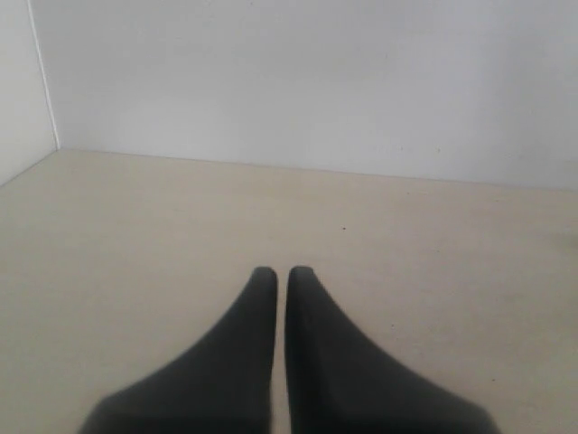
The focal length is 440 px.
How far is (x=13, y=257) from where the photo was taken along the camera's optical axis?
47.6 cm

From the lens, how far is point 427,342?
0.387 meters

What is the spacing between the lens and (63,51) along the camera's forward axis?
2.141ft

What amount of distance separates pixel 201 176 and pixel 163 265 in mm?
221

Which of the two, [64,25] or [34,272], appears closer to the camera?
[34,272]

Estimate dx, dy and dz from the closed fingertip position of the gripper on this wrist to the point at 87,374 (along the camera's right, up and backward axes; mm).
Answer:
(-156, -105, -227)

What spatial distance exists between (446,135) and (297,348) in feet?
2.037

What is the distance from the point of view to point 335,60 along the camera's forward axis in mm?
608

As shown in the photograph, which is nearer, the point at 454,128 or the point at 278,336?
the point at 278,336

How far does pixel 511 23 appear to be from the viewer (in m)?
0.559

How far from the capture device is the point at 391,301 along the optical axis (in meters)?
0.432

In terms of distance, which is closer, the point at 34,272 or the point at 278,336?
the point at 278,336

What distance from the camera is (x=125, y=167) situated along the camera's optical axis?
0.688 metres

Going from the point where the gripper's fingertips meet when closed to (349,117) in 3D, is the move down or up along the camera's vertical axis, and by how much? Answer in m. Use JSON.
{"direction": "up", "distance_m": 0.148}

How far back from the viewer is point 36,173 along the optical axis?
0.660 metres

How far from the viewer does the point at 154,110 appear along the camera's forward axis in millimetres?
682

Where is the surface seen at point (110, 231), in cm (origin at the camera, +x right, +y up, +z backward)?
(-20.8, -4.1, -52.7)

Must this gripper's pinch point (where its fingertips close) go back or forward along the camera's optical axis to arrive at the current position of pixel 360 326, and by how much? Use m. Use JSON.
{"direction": "forward", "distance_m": 0.280}

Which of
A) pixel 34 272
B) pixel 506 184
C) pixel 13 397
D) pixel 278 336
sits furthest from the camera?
pixel 506 184

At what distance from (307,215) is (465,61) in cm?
29.0

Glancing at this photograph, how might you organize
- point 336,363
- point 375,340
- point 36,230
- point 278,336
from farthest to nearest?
1. point 36,230
2. point 375,340
3. point 278,336
4. point 336,363

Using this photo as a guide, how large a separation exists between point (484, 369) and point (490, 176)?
1.235 feet

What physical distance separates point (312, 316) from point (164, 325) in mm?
340

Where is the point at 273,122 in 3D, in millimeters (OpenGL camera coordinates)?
(-21, 111, -666)

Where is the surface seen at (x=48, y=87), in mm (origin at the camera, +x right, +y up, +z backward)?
(-364, 167, -685)

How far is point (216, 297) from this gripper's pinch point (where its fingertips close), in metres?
0.325

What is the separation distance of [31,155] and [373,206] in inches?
20.07
